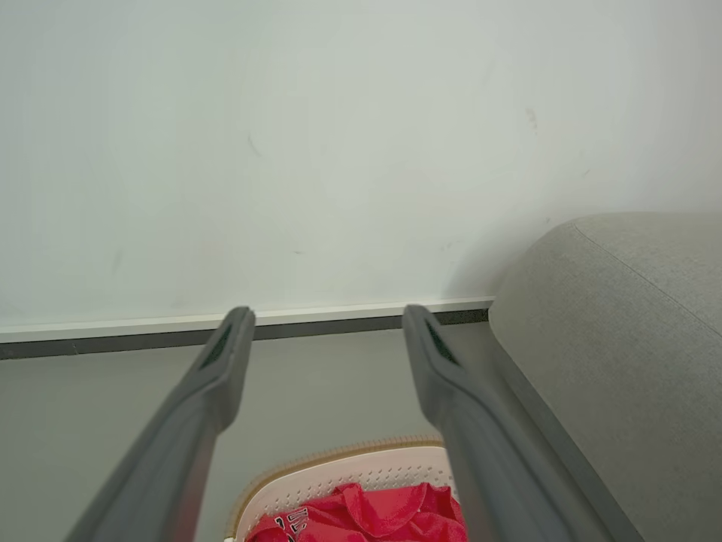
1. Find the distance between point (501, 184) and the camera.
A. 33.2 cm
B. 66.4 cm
B
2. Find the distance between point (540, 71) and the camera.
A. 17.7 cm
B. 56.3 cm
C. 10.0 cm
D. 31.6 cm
B
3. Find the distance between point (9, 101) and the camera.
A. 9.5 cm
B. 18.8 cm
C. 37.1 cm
C
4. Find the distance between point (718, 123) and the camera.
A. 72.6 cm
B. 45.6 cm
A
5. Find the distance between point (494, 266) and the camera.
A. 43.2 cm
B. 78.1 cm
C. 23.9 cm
B
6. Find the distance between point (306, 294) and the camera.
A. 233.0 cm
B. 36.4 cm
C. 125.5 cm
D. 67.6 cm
D
